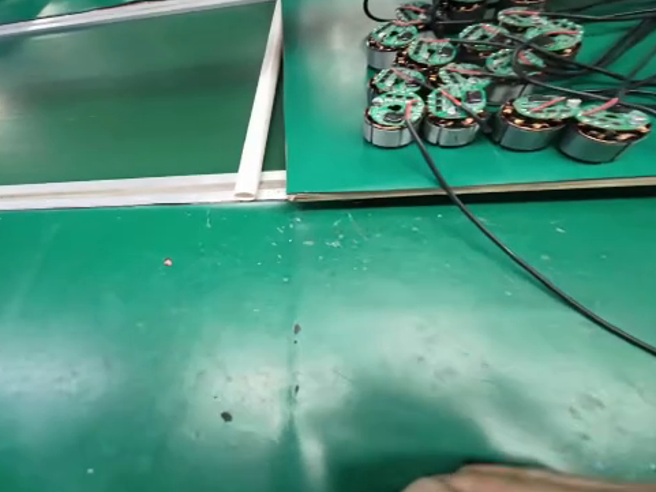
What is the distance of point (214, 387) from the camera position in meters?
0.306

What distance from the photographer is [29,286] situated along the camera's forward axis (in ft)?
1.153

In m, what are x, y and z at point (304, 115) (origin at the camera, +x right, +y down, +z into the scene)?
(-0.021, -0.157, 0.367)

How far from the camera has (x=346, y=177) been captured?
0.321 m

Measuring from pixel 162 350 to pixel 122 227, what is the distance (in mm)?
148

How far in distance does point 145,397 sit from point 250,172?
23.8 centimetres

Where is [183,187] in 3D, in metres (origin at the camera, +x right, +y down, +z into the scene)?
(-0.139, -0.074, 0.386)

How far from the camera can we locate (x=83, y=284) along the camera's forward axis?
1.138 feet

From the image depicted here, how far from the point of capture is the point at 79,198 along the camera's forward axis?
15.21 inches

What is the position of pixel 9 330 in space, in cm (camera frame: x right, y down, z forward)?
(-26.4, 9.4, 33.6)

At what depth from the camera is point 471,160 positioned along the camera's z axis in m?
0.318

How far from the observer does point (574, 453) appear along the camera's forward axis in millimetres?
287

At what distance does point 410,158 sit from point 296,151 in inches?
3.52

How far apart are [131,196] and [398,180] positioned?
0.817 feet

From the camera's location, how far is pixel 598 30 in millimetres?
357

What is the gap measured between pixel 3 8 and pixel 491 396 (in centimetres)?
107.8

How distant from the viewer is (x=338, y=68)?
1.307ft

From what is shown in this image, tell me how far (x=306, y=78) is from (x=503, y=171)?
218 mm
